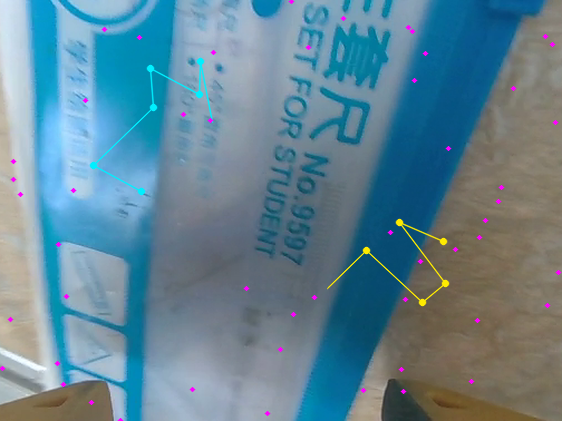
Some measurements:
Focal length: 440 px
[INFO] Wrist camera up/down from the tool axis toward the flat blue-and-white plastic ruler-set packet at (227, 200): up
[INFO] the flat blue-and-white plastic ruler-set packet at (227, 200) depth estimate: 9cm
